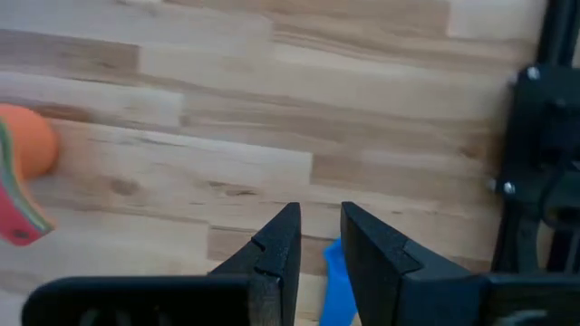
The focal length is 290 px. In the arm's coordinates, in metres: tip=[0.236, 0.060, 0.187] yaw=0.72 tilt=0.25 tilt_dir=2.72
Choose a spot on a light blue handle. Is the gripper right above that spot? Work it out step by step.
Light blue handle: pixel (339, 311)
Going straight down, the gripper lands at: (325, 156)
Gap right in the image ~ 0.017 m
Gap up in the image ~ -0.159 m
Image right, in the arm's axes = (cos(yaw), sin(yaw)) = (cos(0.72), sin(0.72)) = (0.752, 0.659)
Image up, in the arm's axes = (-sin(yaw), cos(yaw)) = (-0.659, 0.752)
Move = gap right * image right + gap up * image up = 0.017 * (0.752, 0.659) + (-0.159) * (-0.659, 0.752) = (0.118, -0.108) m
Target = tip + move = (0.236, 0.060) + (0.118, -0.108) = (0.354, -0.048) m
Length of the move = sqrt(0.118**2 + (-0.108)**2) = 0.160 m
Lined up (within 0.02 m)? 0.160 >= 0.02, so no
